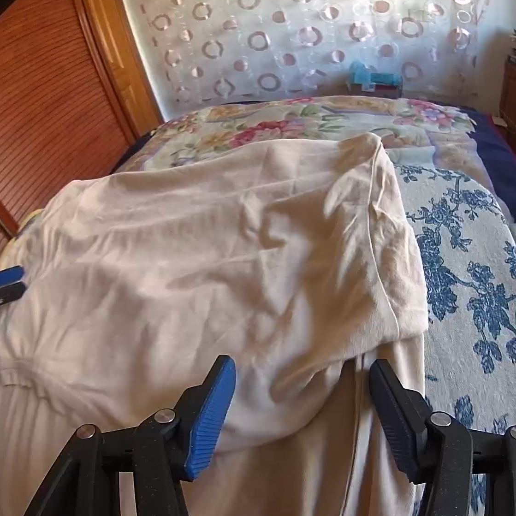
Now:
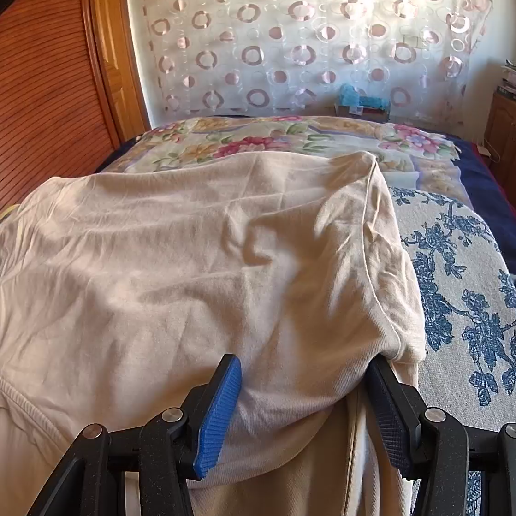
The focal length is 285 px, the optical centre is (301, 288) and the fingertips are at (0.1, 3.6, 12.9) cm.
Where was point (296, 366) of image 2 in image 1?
[308, 335]
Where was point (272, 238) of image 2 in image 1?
[285, 222]
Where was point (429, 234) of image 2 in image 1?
[436, 210]
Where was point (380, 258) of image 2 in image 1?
[384, 235]
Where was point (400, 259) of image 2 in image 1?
[403, 235]
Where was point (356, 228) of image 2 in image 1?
[362, 208]
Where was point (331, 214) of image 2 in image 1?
[339, 196]
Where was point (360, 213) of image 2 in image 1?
[366, 194]
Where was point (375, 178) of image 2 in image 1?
[380, 159]
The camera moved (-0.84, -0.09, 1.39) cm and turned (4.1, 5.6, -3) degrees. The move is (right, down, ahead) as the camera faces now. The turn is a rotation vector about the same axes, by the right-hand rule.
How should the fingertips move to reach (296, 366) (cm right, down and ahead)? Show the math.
Same point in image 1: (308, 335)
Lens distortion: small
With the camera's turn undone = (308, 335) rotated by (-4.1, -5.6, 3) degrees = (277, 356)
Disparity in x = 277 − 296 = -19 px
Pixels from centre = 277 − 301 = -24 px
Depth = (focal length × move right − pixels from centre × move ahead) ÷ disparity = (285 × (-0.84) − (-24) × 1.39) ÷ (-19) = (-239.4 − (-33.36)) ÷ (-19) = -206.04 ÷ (-19) = 10.8 cm
Right of the camera = (x − centre x) × depth ÷ focal length = (296 − 301) × 10.8 ÷ 285 = -0.2 cm
Down from the camera = (y − centre y) × depth ÷ focal length = (366 − 288) × 10.8 ÷ 285 = 3.0 cm
From the fingertips = (right, down, depth) − fingertips = (-0.2, 3.0, 10.8) − (0.1, 3.6, 12.9) = (-0.3, -0.6, -2.1) cm
Is that point where the fingertips would close? maybe
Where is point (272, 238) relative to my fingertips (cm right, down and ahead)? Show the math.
Same point in image 1: (285, 222)
Lens distortion: too large to triangulate
Depth by eye ≈ 16.7 cm
Right of the camera = (x − centre x) × depth ÷ focal length = (272 − 301) × 16.7 ÷ 285 = -1.7 cm
Down from the camera = (y − centre y) × depth ÷ focal length = (238 − 288) × 16.7 ÷ 285 = -2.9 cm
From the fingertips = (right, down, depth) − fingertips = (-1.7, -2.9, 16.7) − (0.1, 3.6, 12.9) = (-1.8, -6.5, 3.8) cm
Is that point where the fingertips would close? no
